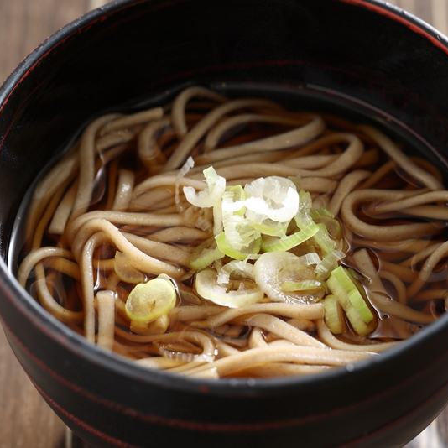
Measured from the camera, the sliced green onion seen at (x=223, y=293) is 273 millimetres away.
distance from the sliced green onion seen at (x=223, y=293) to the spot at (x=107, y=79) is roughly 66 millimetres
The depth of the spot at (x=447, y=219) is 289 millimetres.
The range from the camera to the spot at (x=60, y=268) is 281 millimetres.
